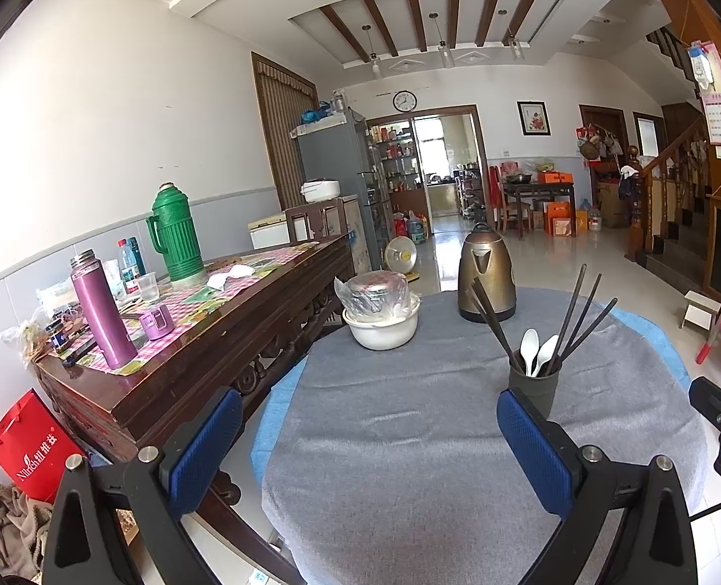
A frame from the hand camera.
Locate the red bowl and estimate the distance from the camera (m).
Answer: not in frame
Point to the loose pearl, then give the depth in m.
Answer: not in the image
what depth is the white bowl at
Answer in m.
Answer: 0.62 meters
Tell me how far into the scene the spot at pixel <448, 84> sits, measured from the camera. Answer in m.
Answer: 3.52 meters
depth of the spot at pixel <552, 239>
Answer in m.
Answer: 3.20 meters
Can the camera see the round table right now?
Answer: yep
